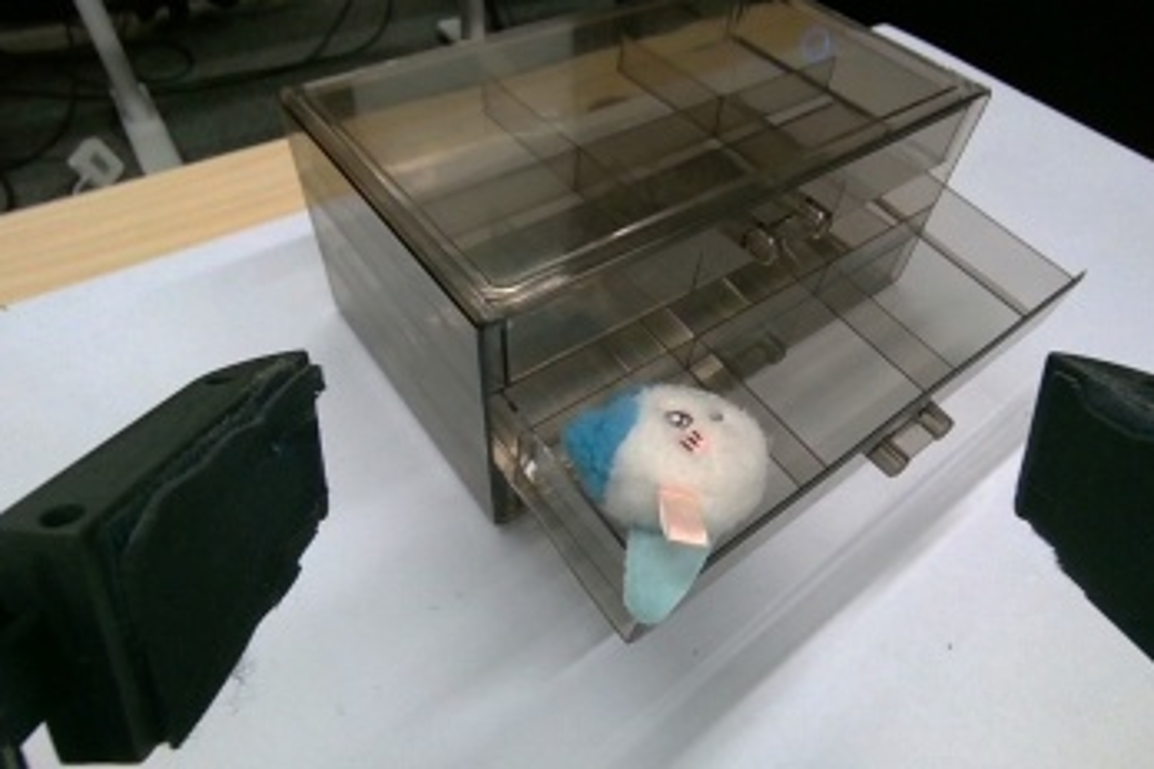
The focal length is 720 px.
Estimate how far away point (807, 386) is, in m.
0.312
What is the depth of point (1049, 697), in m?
0.234
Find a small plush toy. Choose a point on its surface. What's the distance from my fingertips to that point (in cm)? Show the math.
Where the fingertips would meet: pixel (687, 384), depth ≈ 11.2 cm
Small plush toy: pixel (664, 449), depth ≈ 18.9 cm
Ahead = object depth - fingertip depth = 18.9 - 11.2 = 7.7 cm
Right of the fingertips ≈ 0.1 cm
Down from the fingertips ≈ 1.8 cm
Distance = √(ahead² + right² + down²) = √(7.7² + 0.1² + 1.8²) = 7.9 cm
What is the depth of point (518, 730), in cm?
21.3
